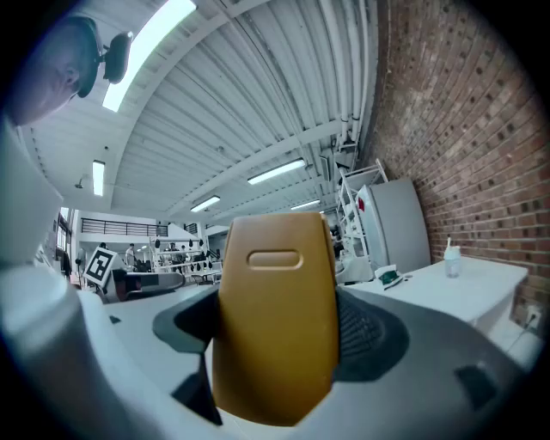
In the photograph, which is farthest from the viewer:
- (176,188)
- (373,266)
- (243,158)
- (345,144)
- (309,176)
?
(309,176)

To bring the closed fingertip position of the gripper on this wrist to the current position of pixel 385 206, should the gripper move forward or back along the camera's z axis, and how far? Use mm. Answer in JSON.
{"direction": "forward", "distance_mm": 944}

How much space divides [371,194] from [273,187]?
128.63 inches

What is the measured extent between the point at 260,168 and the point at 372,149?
2.297 metres

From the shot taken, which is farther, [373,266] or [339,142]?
[339,142]

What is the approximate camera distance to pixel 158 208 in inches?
137.58

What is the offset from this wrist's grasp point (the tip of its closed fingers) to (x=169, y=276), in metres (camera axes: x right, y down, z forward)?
(-0.183, 0.043, 0.079)

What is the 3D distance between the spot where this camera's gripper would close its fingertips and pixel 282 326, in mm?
42

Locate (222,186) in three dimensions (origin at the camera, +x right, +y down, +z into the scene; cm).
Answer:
(-147.0, -98.0, 335.4)

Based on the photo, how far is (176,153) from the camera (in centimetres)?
182.0

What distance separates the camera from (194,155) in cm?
202.6

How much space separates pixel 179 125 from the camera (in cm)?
135.5

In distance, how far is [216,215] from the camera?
15.720ft

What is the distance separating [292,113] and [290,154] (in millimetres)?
985

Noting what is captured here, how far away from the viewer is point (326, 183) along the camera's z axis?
4.283m

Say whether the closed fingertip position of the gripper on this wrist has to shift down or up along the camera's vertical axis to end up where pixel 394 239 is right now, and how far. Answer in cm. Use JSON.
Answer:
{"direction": "down", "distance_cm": 10.8}

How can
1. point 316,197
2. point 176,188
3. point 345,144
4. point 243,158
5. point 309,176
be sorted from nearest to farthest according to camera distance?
point 345,144 → point 243,158 → point 176,188 → point 309,176 → point 316,197

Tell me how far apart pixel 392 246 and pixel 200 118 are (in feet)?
9.055

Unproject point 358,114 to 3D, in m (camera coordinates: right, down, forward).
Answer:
(1.092, -1.421, 1.244)

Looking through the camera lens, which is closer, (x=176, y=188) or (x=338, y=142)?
(x=338, y=142)

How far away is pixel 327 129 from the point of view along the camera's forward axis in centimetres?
183.9

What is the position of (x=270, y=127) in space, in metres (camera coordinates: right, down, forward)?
(-0.089, -1.544, 1.838)

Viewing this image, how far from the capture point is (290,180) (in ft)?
12.711

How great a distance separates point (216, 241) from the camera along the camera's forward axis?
18.057ft

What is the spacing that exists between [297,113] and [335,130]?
68.9 centimetres

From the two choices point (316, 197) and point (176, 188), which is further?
point (316, 197)

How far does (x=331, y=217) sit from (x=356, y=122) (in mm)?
4364
